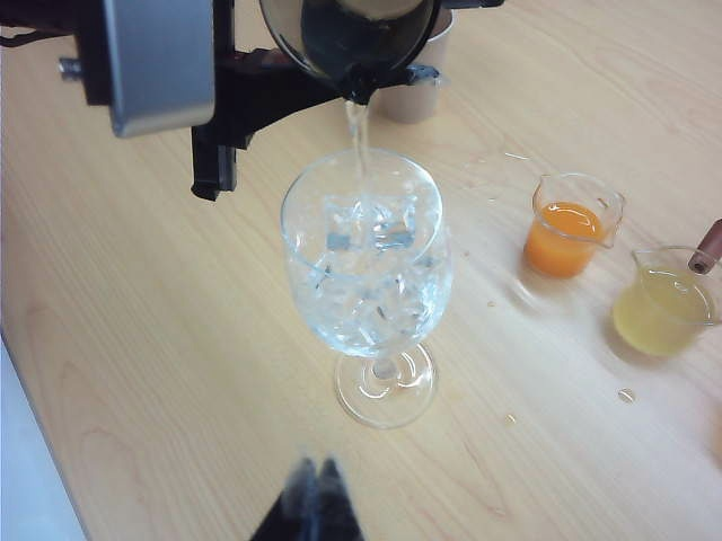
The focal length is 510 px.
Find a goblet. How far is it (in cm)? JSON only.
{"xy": [368, 259], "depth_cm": 22.5}
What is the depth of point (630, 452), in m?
0.335
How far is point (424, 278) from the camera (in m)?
0.224
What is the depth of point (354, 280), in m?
0.206
